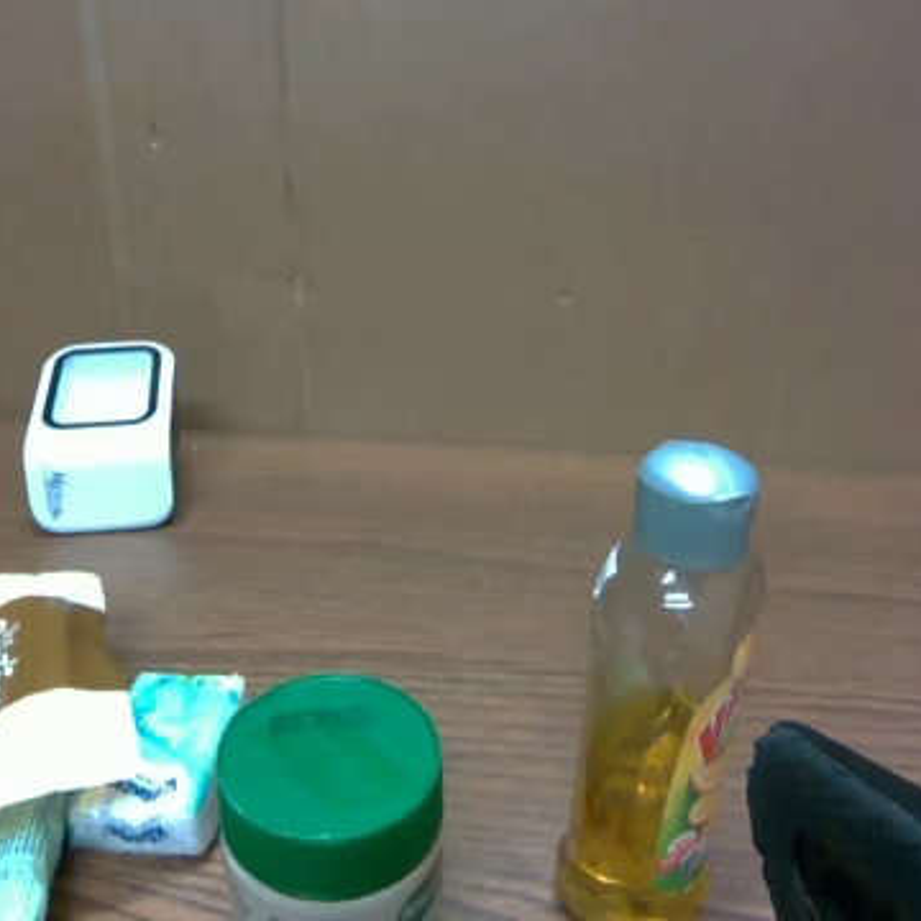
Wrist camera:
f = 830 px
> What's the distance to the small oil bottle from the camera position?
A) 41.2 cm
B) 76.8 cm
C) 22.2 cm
C
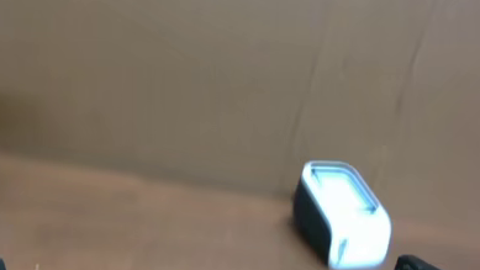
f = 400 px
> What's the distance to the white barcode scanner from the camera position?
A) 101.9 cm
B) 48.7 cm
B
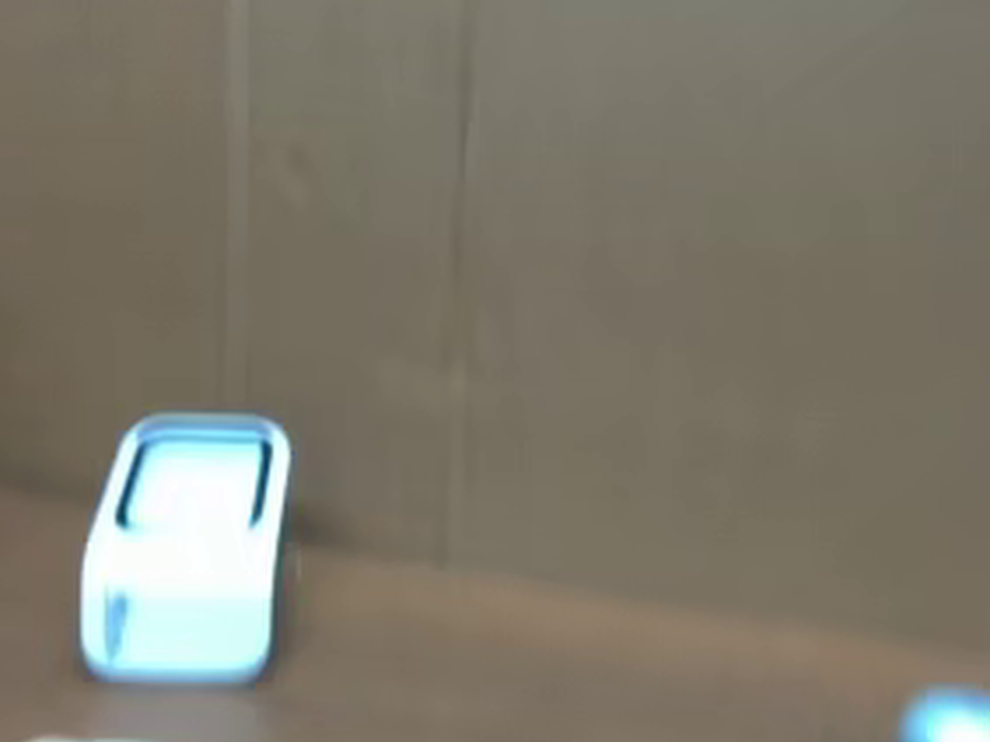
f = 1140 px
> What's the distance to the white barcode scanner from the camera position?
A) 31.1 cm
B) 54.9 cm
B
